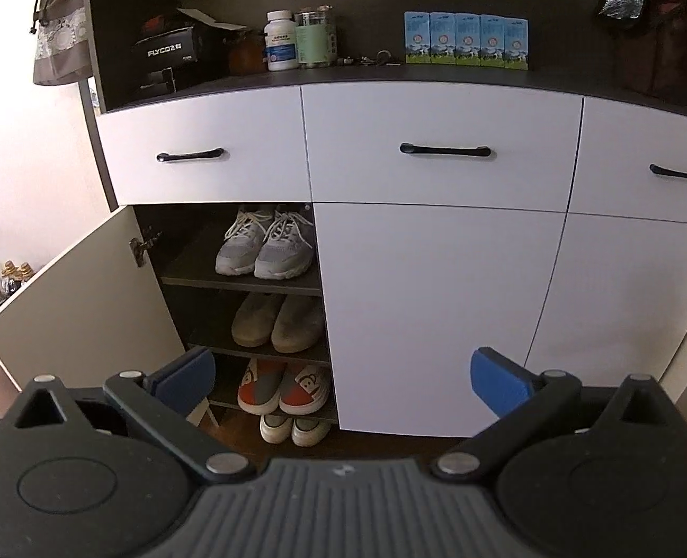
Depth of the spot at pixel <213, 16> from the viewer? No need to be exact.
702 millimeters.
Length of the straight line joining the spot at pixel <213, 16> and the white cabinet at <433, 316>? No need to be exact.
786 millimeters.
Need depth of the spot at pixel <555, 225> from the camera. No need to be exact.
542 millimeters.
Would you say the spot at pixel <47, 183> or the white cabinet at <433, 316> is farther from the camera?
The spot at pixel <47, 183>.
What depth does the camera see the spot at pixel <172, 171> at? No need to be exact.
606 millimeters.
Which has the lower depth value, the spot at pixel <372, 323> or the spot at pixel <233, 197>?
The spot at pixel <233, 197>.
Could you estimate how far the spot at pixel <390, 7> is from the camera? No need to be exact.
657 millimeters.
